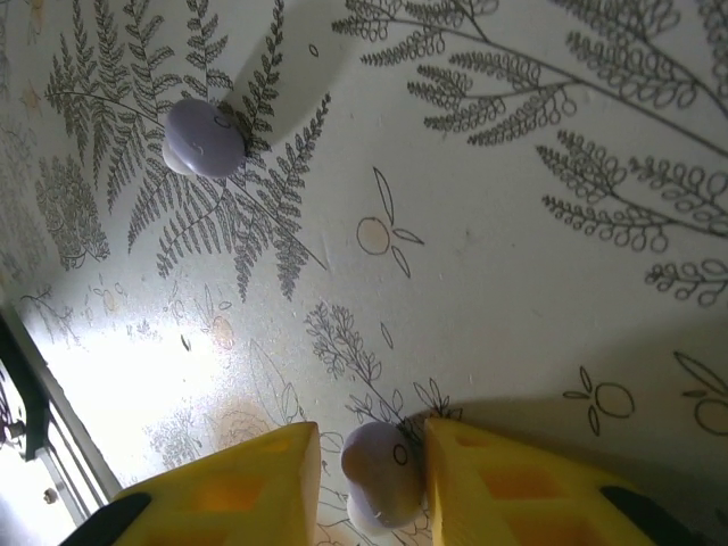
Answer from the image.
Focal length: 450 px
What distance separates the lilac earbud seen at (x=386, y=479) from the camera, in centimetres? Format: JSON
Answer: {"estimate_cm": 9.1}
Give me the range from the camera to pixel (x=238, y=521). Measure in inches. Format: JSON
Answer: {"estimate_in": 2.3}
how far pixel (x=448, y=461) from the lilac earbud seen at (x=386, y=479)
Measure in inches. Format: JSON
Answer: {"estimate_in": 0.9}
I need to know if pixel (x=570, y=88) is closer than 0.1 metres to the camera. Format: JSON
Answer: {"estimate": true}
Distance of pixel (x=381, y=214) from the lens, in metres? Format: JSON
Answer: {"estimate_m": 0.090}
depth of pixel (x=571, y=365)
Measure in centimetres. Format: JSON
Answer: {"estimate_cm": 7.3}
